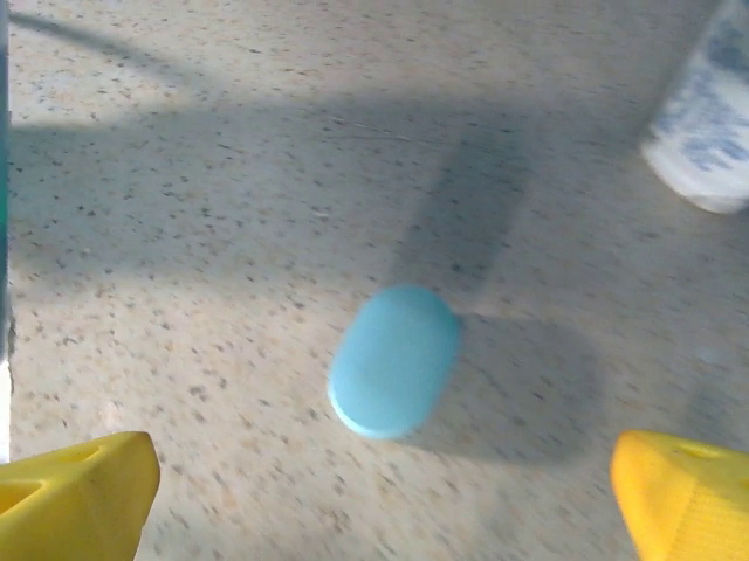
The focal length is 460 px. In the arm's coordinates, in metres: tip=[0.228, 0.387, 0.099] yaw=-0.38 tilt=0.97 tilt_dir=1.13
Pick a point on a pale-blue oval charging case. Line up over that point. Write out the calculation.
Pale-blue oval charging case: at (394, 361)
Spot straight below the gripper: (360, 493)
Gap right in the image ≈ 0.010 m
Gap up in the image ≈ 0.042 m
Image right, in the arm's axes = (cos(yaw), sin(yaw)) = (cos(-0.38), sin(-0.38)) = (0.929, -0.371)
Image up, in the arm's axes = (-sin(yaw), cos(yaw)) = (0.371, 0.929)
Move = gap right × image right + gap up × image up = 0.010 × (0.929, -0.371) + 0.042 × (0.371, 0.929) = (0.025, 0.035) m
New position = tip + move = (0.228, 0.387) + (0.025, 0.035) = (0.253, 0.422) m
Length of the move = √(0.025² + 0.035²) = 0.043 m
Already lined up (within 0.02 m)? 0.043 ≥ 0.02, so no
